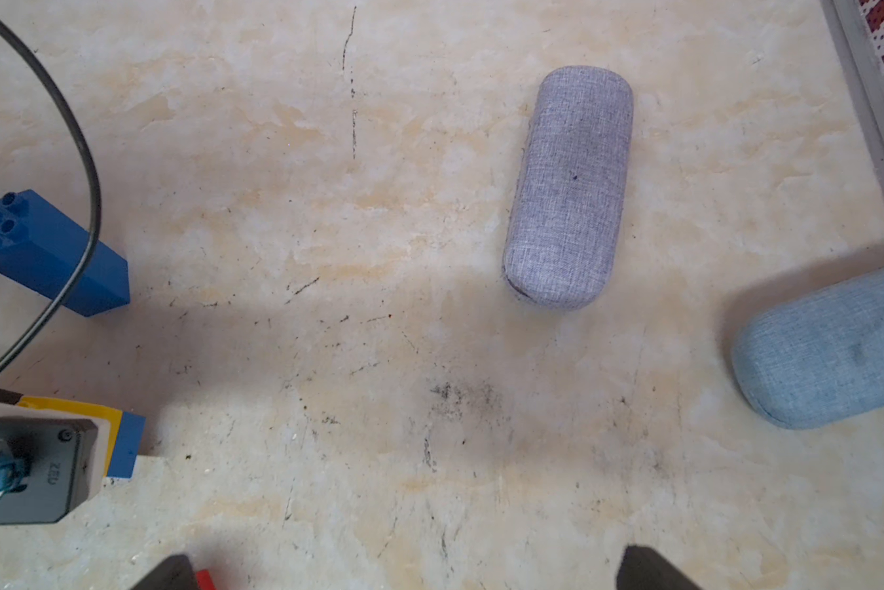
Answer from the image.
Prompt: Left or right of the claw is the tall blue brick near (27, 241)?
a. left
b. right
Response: a.

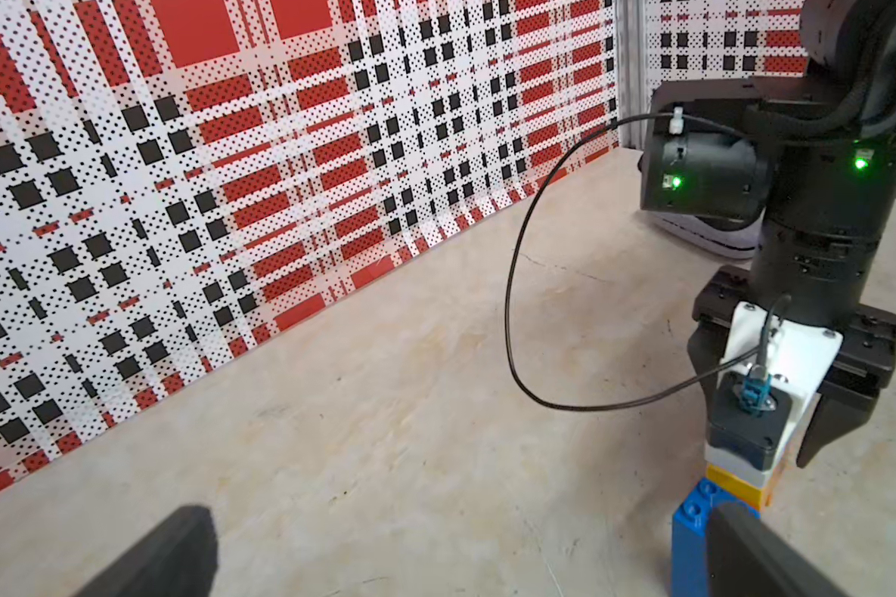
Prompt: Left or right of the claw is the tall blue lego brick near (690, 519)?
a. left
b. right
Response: b.

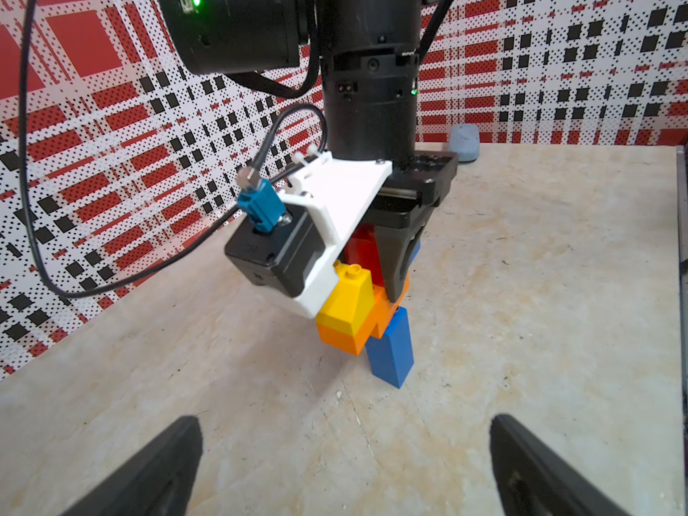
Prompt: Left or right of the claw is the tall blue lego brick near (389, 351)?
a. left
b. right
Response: b.

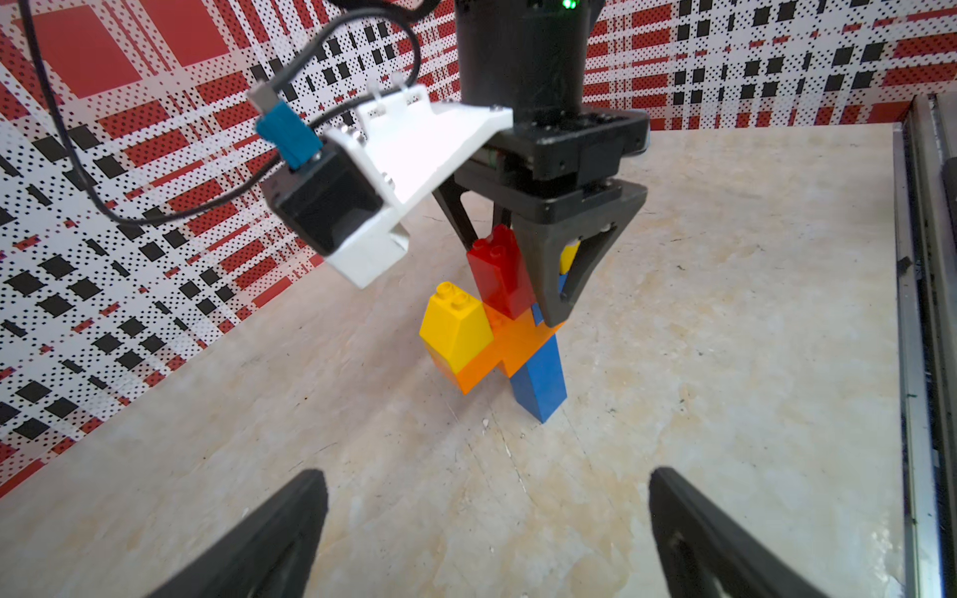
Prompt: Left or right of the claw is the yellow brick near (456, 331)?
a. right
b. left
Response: b.

